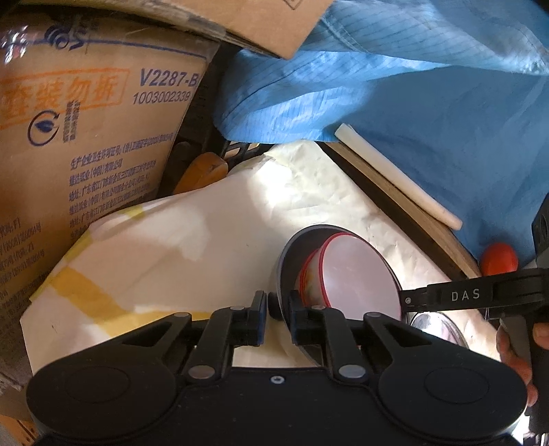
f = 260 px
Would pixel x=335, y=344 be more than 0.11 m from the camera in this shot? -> No
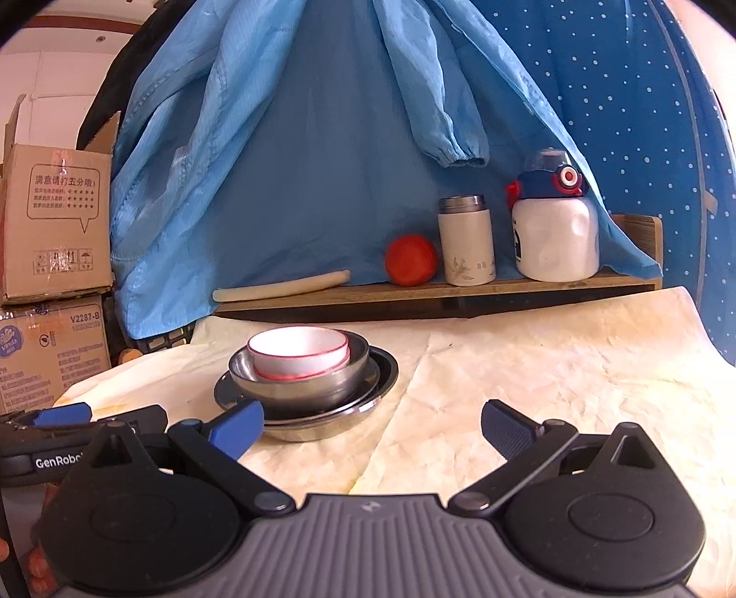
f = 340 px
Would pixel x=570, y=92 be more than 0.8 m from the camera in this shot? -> No
